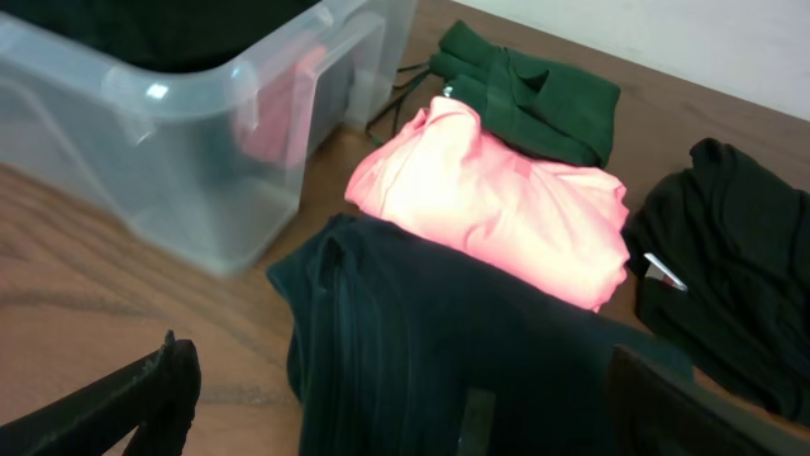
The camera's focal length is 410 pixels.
**how much left or right till im lined up with the dark garment @ (722, 223)
[centimeters] Tell me briefly.**
20.3 cm to the right, roughly.

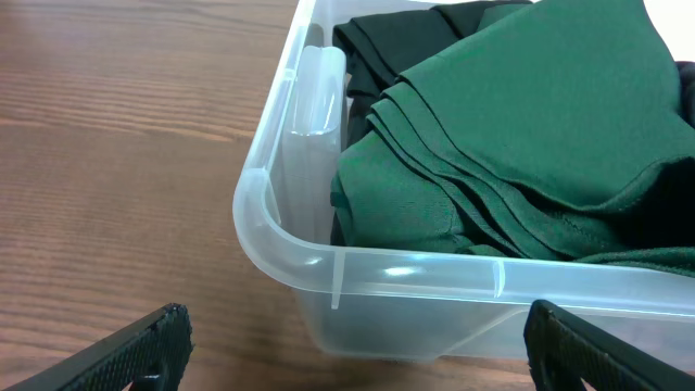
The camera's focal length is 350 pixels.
**how much left or right till im lined up with the container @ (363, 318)
[centimeters] Tell me briefly.**
0.7 cm to the right, roughly.

